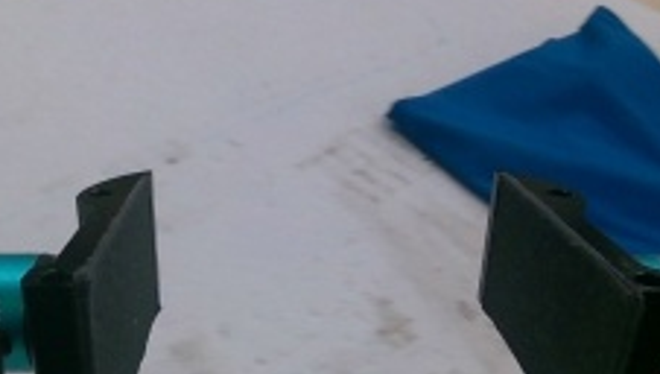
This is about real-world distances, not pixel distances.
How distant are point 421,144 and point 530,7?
0.229 meters

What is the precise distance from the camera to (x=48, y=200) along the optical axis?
246 mm

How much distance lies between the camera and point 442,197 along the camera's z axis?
29.6cm

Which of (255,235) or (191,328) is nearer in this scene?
(191,328)

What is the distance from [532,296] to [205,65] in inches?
10.93

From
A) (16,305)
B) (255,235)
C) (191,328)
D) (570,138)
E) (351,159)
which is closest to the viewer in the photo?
(16,305)

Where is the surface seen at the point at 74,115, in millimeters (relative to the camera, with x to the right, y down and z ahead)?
(-121, -34, 290)

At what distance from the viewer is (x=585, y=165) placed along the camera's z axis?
0.324m

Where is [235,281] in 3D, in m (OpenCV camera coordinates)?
(-0.036, 0.035, 0.233)

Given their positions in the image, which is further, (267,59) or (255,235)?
(267,59)

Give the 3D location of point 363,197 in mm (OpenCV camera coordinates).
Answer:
(14, 5, 285)

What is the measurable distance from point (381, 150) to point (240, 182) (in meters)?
0.076

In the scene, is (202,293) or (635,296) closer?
(635,296)

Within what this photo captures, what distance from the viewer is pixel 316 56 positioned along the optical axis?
0.374 m

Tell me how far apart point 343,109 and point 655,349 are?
0.267 meters

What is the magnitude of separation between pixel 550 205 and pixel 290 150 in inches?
8.31

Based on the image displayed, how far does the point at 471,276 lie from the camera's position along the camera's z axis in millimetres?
260

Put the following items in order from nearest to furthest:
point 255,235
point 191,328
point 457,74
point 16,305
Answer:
point 16,305 → point 191,328 → point 255,235 → point 457,74

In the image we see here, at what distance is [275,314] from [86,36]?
0.693ft

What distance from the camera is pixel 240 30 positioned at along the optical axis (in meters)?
0.382

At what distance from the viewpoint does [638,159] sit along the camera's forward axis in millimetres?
344

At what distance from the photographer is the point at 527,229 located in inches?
3.96

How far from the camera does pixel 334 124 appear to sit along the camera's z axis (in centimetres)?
32.5
